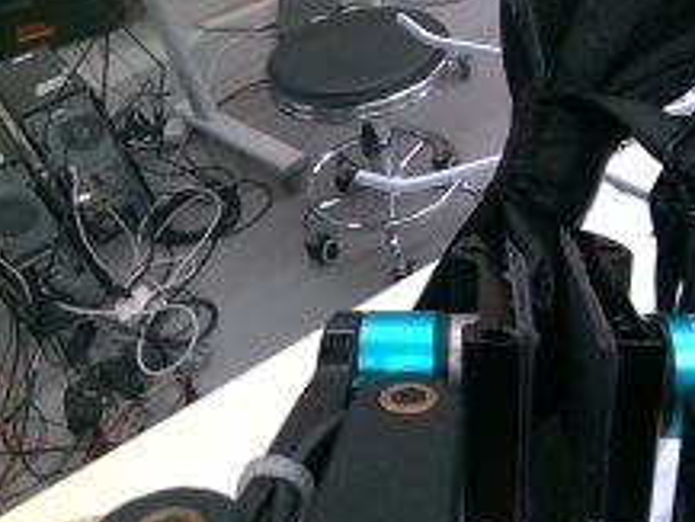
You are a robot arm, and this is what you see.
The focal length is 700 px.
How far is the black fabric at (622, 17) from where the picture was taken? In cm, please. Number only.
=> 9
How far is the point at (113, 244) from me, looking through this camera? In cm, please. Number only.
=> 164
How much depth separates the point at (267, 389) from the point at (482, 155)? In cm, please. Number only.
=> 117
